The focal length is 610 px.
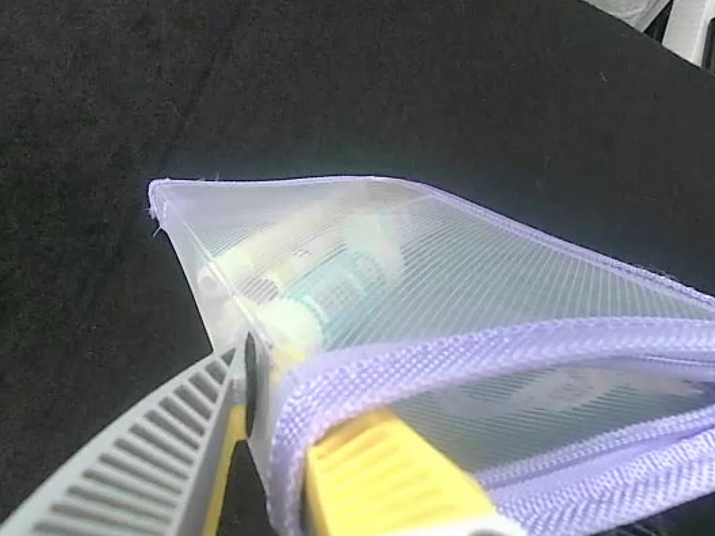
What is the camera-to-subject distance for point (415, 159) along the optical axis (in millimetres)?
301

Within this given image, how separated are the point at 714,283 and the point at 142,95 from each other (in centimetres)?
30.6

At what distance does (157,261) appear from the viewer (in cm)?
26.1

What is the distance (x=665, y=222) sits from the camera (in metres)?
0.337

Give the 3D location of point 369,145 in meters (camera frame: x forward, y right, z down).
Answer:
(0.295, 0.005, -0.059)

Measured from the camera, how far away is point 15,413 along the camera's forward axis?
9.44 inches

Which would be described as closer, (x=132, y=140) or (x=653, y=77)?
(x=132, y=140)

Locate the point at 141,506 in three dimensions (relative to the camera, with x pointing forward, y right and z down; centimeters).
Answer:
(8.2, -2.9, 3.2)

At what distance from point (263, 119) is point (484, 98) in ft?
0.373

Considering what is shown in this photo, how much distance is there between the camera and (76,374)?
0.248 meters

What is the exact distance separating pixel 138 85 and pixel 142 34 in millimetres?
24

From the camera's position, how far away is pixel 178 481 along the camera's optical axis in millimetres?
86

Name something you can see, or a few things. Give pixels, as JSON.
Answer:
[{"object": "pouch", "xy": [485, 307]}]

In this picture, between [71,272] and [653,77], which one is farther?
[653,77]

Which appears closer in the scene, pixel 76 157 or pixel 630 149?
pixel 76 157

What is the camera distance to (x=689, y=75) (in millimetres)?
349

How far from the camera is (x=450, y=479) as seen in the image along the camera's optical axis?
86 mm
